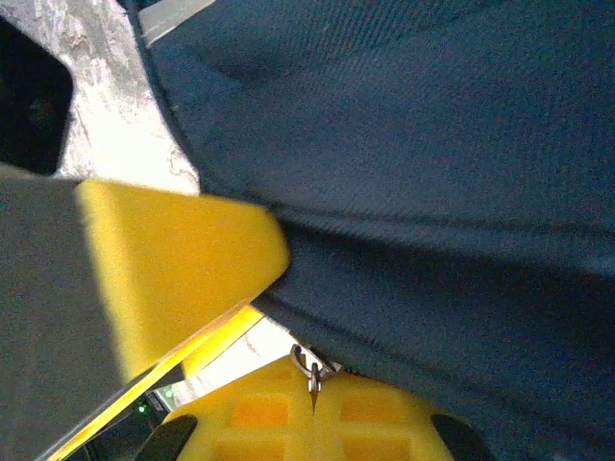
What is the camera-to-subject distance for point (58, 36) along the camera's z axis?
394 mm

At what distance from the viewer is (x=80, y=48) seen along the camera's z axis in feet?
1.178

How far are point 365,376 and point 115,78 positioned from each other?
0.341 m

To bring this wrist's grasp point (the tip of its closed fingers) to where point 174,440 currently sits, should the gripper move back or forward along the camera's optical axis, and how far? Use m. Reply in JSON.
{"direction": "back", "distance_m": 0.037}

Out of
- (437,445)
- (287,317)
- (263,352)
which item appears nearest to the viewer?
(437,445)

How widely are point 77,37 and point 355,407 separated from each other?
43.0 cm

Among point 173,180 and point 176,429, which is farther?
point 173,180

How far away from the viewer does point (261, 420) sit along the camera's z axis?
7.2cm

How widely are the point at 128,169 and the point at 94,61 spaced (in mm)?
103

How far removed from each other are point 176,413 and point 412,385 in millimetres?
43

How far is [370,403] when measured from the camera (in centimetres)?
7.1

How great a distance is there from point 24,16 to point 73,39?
178 millimetres

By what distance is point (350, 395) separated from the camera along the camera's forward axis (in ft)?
0.233

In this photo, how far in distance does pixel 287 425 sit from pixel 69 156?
0.524m

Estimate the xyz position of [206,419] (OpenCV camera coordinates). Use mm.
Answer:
(-17, 32, 63)

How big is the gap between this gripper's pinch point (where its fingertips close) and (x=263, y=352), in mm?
168

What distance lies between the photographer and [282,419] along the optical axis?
0.070m

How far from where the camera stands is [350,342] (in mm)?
80

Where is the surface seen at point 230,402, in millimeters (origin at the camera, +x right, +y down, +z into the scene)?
(-15, 32, 69)

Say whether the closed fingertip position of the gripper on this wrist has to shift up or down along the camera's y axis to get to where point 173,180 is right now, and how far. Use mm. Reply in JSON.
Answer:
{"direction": "up", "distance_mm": 74}

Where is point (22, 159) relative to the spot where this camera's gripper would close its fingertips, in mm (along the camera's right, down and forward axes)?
(-84, -56, 14)

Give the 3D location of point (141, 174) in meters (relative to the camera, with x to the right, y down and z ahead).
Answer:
(-0.146, -0.049, 0.326)

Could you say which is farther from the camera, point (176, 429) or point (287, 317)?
point (287, 317)

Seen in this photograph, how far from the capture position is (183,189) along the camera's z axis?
0.280 m

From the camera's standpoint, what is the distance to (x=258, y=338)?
253 millimetres

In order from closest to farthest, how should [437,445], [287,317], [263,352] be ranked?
[437,445] < [287,317] < [263,352]
